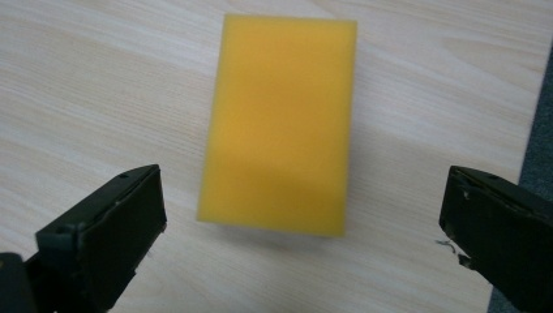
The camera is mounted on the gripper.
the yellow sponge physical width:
66 mm
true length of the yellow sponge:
104 mm
